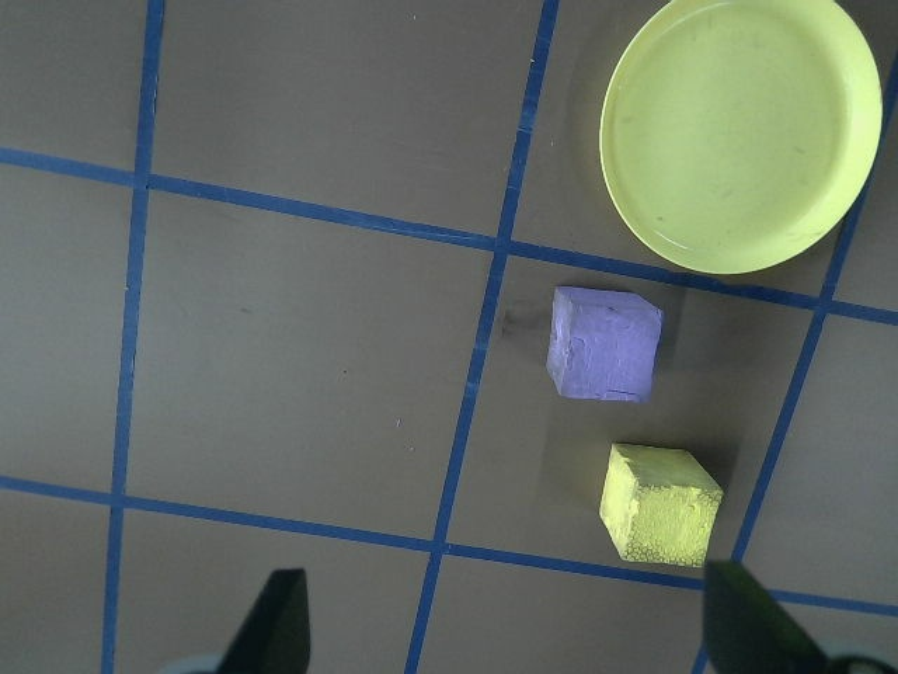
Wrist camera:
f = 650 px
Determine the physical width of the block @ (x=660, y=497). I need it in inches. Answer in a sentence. To grasp the block @ (x=660, y=497), the gripper must open about 3.3 inches.
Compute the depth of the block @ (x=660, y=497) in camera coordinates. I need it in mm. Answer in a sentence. The block @ (x=660, y=497) sits 432 millimetres from the camera.
